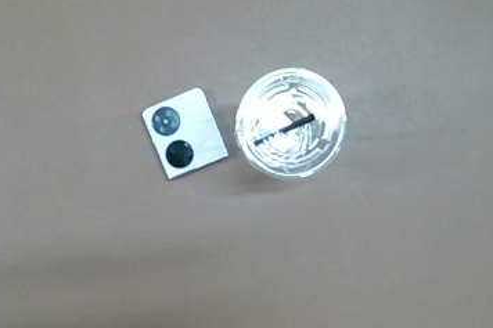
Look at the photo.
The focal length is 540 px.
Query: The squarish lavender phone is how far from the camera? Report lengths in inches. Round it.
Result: 24
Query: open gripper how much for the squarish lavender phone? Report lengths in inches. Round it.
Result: 3
